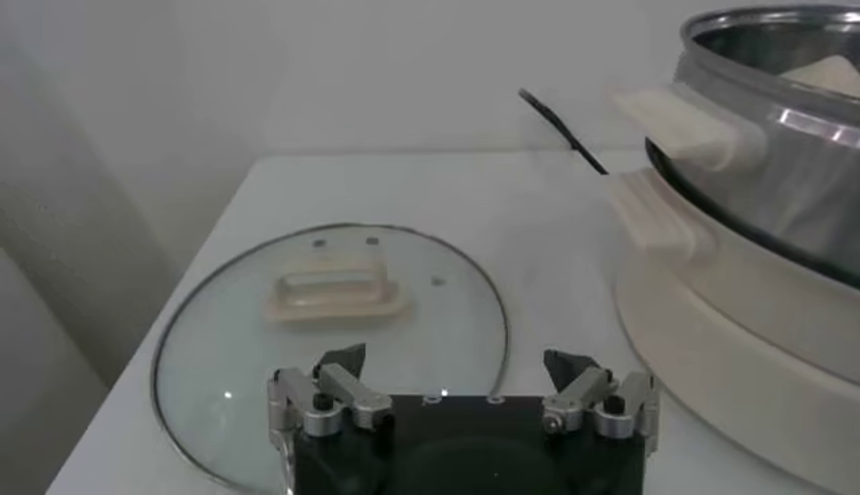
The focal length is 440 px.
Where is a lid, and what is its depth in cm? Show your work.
Location: (339, 285)
Endpoints: (159, 418), (482, 270)
Span in pixels = √((482 - 159)² + (418 - 270)²) = 355 px
True span ≈ 27.9 cm
Depth = focal length · true span / span in pixels = 440 · 27.9 / 355 = 34.6 cm
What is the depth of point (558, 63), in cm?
56.0
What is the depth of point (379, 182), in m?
0.553
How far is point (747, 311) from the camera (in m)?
0.248
